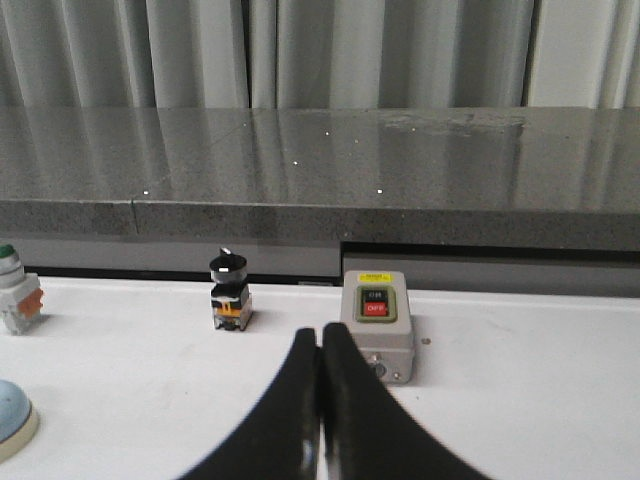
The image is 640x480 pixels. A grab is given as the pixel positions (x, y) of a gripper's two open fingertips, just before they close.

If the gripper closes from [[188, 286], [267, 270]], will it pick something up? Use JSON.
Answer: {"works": true}

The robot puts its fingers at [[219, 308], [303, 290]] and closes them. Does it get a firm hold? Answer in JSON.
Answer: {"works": false, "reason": "misses"}

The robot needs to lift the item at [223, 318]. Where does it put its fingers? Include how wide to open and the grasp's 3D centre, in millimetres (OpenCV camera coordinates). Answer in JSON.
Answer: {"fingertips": [[199, 283], [259, 276]], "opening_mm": 56, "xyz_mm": [-81, 48, 461]}

